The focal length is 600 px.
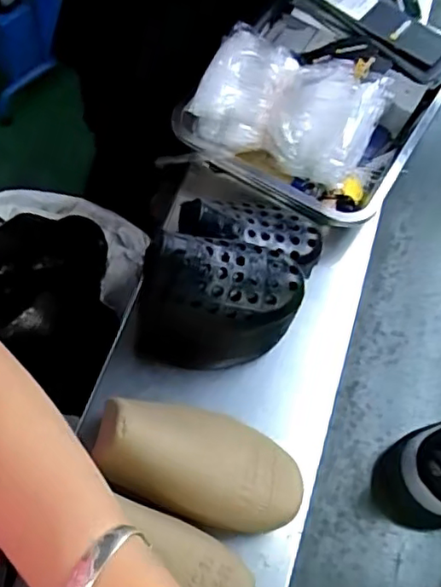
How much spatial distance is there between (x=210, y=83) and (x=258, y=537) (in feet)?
1.562

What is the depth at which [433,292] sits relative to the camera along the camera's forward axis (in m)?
0.720

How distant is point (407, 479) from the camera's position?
57.1 centimetres

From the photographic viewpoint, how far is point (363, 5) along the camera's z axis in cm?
79.3

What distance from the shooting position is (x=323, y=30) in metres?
0.800

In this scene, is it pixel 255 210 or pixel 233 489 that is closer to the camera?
pixel 233 489

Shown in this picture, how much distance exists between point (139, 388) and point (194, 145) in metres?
0.291

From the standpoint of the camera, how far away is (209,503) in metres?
0.492

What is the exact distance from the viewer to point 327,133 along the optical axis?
67.2 cm

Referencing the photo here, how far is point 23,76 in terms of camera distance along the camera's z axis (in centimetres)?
150.9

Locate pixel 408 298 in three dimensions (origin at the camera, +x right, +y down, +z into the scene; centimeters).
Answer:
(21.6, 0.8, 71.4)

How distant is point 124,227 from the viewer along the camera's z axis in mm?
994

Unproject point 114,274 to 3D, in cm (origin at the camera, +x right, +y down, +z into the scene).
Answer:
(-17.2, -2.9, 95.9)

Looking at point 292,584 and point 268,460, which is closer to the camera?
point 268,460

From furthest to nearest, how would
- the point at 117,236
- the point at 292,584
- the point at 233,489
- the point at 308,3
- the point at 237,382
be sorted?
the point at 117,236 > the point at 308,3 > the point at 237,382 > the point at 292,584 > the point at 233,489

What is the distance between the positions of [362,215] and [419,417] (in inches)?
8.88

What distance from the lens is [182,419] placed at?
0.504 m

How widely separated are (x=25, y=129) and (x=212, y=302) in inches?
48.67

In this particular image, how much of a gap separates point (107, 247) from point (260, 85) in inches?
15.51

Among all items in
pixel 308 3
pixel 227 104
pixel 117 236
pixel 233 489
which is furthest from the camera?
pixel 117 236

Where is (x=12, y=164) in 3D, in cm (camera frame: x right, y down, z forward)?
(-57.1, -34.9, 162.6)

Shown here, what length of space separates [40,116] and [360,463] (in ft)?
4.202
